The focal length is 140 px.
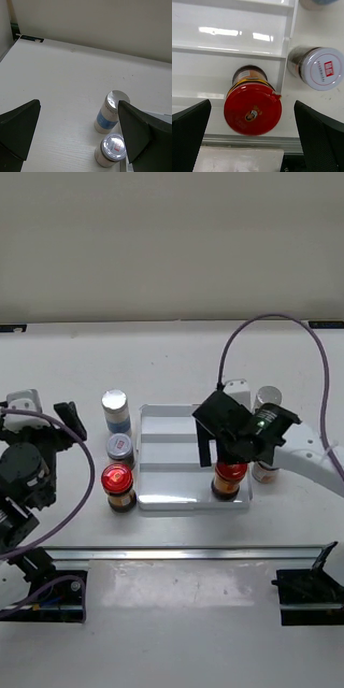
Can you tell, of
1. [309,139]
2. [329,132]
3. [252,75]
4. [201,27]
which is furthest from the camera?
[201,27]

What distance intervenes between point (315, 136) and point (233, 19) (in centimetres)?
23.1

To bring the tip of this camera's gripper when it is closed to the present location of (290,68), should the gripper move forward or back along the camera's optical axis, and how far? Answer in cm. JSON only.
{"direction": "forward", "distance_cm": 11.2}

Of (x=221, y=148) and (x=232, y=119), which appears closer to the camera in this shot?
(x=232, y=119)

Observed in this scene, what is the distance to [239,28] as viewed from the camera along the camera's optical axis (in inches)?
9.93

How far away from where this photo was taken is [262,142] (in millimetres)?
338

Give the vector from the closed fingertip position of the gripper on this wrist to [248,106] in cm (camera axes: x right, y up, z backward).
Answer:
(-0.4, -0.3, 0.0)

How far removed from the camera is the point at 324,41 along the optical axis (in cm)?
27.3

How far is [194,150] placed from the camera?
0.113 m

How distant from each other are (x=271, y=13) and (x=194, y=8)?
0.433ft

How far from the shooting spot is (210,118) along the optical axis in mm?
307

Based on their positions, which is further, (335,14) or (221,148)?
(221,148)

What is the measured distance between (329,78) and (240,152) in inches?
10.28

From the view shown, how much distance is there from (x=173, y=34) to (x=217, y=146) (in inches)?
10.03

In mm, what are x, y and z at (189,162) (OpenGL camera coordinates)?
(-53, -59, -106)

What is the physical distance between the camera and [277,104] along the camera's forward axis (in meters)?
0.153

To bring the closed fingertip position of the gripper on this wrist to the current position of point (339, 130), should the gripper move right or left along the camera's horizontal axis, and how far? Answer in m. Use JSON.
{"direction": "right", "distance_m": 0.048}

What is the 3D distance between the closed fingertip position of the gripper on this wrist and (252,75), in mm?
52

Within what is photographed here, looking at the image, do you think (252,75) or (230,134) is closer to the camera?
(252,75)

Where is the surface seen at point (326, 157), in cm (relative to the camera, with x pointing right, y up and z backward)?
(3.8, -4.0, -7.6)

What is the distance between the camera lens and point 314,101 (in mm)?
312

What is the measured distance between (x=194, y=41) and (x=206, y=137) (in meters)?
0.211

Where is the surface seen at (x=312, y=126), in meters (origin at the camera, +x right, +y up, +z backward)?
(0.038, -0.029, -0.097)

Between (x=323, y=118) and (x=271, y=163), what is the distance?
0.311 meters

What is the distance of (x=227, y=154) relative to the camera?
0.333 m

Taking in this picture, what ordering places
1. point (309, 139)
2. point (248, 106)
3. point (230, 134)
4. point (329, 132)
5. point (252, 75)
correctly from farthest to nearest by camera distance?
1. point (230, 134)
2. point (252, 75)
3. point (248, 106)
4. point (309, 139)
5. point (329, 132)

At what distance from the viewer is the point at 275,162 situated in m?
0.349
